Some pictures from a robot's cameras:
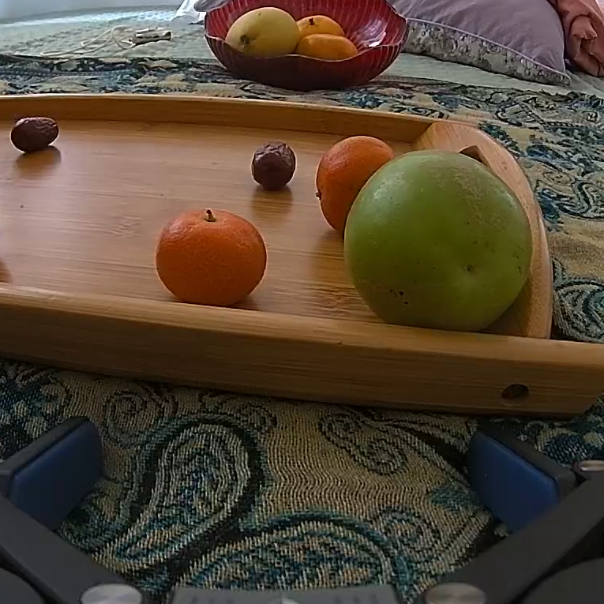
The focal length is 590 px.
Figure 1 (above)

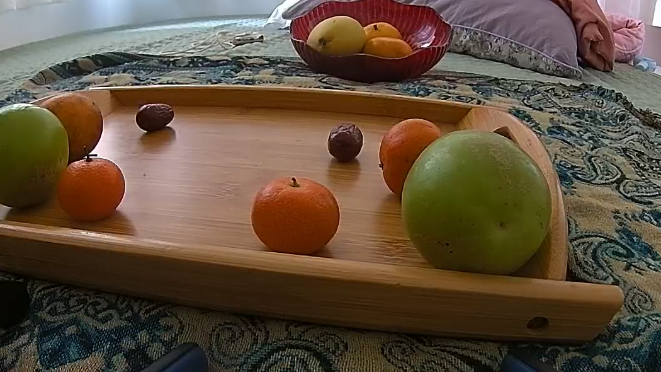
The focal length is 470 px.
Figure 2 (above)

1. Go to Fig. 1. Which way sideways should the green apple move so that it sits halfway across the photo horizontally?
left
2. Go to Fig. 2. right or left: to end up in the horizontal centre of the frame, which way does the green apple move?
left
